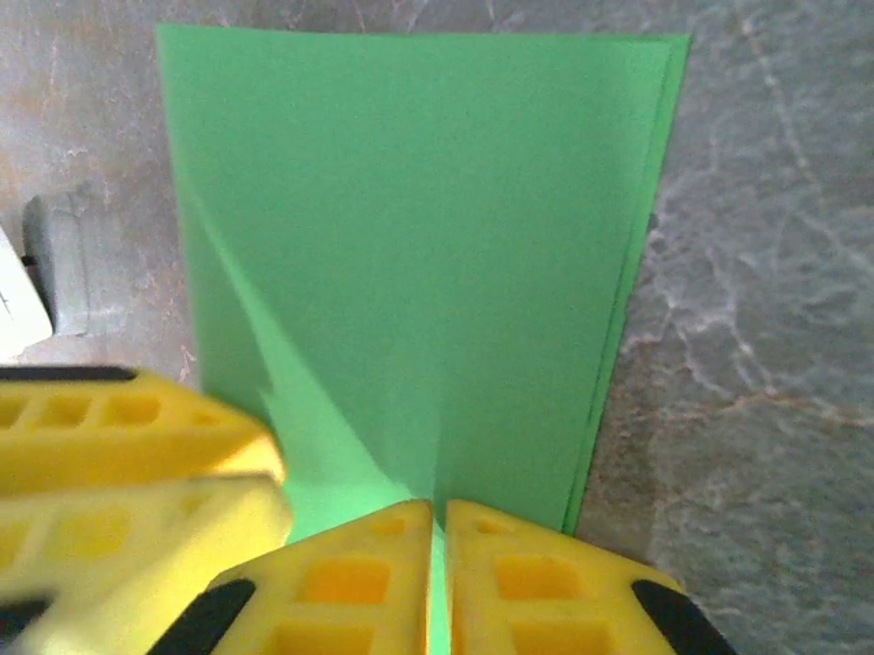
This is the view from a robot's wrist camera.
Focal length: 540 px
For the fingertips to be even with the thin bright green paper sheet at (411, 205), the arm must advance 0.4 in.
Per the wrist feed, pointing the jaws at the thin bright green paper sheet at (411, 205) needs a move up.
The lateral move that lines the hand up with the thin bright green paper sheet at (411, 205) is 0.2 in to the left.
